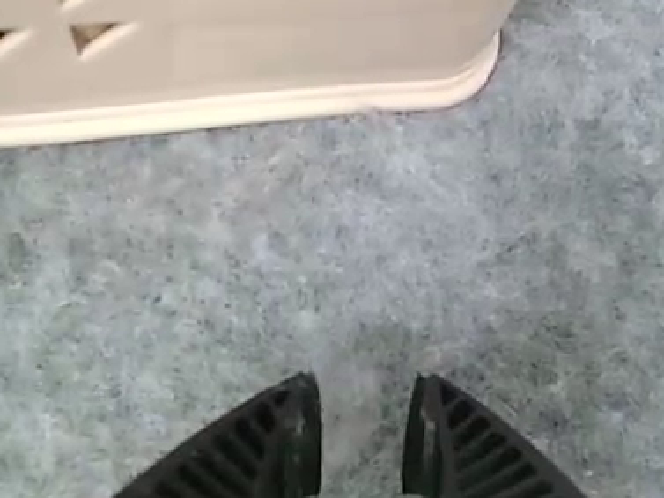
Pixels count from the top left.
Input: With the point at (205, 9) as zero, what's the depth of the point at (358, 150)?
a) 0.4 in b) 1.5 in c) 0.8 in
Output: b
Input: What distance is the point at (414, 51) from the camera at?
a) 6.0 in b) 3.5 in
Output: a
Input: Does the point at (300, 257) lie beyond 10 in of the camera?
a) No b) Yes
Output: a
